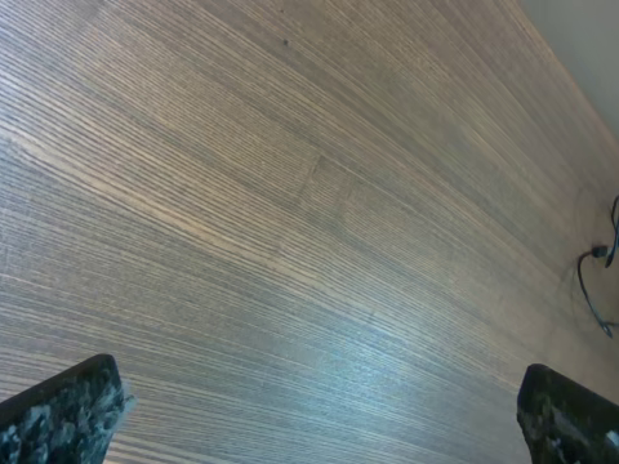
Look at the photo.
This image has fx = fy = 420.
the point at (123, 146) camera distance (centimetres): 24.6
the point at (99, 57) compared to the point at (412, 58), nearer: point at (99, 57)
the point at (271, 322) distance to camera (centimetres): 29.6
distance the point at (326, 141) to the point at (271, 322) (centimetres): 14.0
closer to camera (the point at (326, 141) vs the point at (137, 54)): point at (137, 54)
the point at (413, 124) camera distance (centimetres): 36.2
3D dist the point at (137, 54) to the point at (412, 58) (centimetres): 22.5
